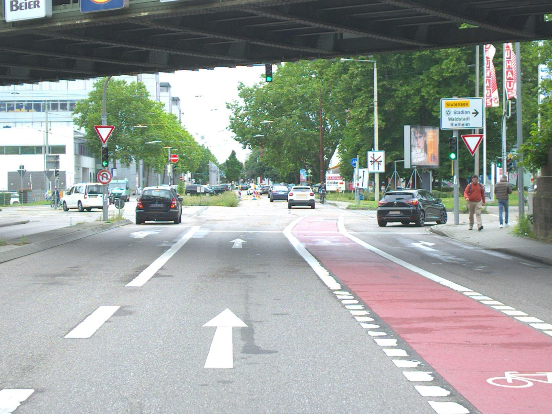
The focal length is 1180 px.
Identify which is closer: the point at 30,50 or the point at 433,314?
the point at 433,314

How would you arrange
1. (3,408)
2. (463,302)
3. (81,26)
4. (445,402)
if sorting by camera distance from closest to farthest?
(3,408)
(445,402)
(463,302)
(81,26)

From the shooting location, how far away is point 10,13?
2678 centimetres

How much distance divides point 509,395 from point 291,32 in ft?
72.8

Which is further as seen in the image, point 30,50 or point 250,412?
point 30,50

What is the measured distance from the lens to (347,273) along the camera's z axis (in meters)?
21.7

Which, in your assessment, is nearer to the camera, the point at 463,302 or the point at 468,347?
the point at 468,347

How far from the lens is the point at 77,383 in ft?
30.2

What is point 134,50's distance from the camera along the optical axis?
33660 millimetres

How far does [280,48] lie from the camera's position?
1327 inches

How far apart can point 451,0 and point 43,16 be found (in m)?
8.79

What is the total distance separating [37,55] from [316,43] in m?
8.55

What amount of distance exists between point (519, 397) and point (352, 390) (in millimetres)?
1257

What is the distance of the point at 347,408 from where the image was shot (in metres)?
8.31

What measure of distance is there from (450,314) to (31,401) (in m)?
7.30

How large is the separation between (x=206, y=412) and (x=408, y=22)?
21.8 m

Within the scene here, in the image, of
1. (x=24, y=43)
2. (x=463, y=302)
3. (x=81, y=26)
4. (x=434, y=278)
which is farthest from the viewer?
(x=24, y=43)

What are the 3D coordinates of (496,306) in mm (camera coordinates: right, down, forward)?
(2908, 1305, 15637)

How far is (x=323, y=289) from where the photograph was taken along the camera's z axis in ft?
59.3

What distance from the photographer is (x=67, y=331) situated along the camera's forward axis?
41.1 feet

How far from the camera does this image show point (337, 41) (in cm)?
3215

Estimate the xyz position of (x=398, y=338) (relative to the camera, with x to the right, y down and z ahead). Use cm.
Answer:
(127, 136, 1232)

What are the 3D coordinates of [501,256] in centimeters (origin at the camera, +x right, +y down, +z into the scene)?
(534, 116, 2810)
